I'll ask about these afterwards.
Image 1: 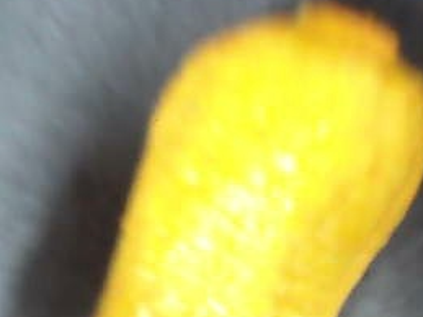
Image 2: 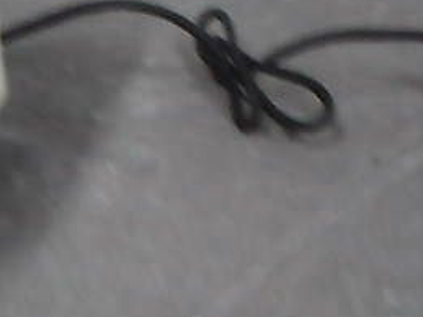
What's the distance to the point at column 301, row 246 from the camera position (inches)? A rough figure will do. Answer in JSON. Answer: {"result_in": 16}
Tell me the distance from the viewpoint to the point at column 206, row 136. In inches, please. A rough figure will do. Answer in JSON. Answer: {"result_in": 19}
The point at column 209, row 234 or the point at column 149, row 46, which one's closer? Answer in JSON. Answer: {"result": "point at column 209, row 234"}
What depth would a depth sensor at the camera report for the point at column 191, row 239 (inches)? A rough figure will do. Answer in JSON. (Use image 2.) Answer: {"result_in": 16}
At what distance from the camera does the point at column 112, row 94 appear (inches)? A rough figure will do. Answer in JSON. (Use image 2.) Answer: {"result_in": 21}
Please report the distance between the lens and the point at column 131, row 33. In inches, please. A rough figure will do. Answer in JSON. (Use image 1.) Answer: {"result_in": 6}
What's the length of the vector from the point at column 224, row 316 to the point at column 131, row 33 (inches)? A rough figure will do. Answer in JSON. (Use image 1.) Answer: {"result_in": 2}
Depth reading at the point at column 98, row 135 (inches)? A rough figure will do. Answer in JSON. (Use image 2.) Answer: {"result_in": 19}
